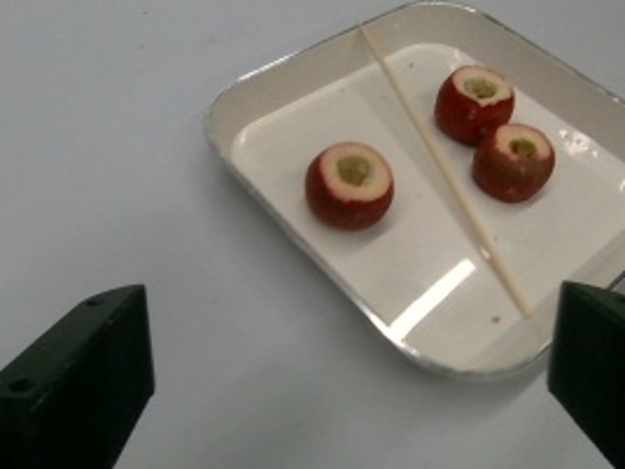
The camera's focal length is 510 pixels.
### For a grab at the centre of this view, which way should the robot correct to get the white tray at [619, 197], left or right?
Right

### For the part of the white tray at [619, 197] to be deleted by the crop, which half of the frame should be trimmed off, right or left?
Right

